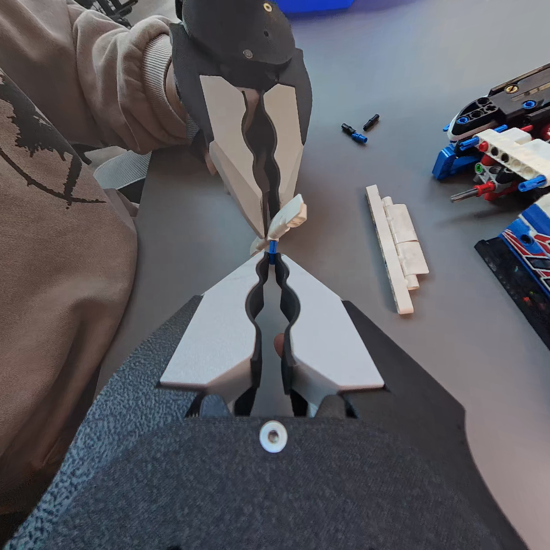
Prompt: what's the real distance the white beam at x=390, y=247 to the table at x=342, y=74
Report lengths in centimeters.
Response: 21.7 cm

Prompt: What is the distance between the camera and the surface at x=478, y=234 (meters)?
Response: 0.153 m

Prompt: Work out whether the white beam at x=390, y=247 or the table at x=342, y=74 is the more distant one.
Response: the table

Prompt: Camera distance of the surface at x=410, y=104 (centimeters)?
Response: 20.7 cm

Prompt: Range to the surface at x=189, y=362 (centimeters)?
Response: 6.9 cm

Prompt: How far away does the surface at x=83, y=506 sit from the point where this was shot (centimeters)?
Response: 4.0 cm

